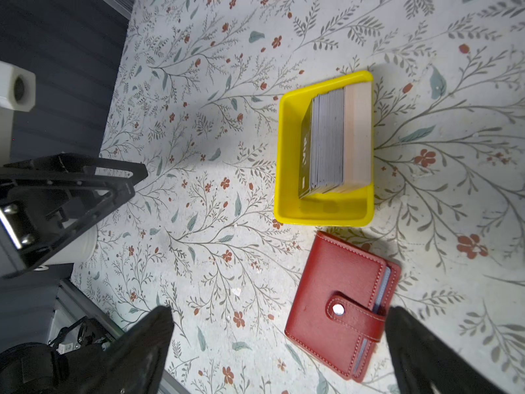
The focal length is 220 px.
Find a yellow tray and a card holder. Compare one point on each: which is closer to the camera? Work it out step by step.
Yellow tray: pixel (328, 208), depth ≈ 23.6 cm
Card holder: pixel (335, 323), depth ≈ 20.2 cm
Depths: 20.2 < 23.6
Closer to the camera: card holder
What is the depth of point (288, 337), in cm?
22.5
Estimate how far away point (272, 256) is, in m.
0.262
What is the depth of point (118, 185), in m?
0.173
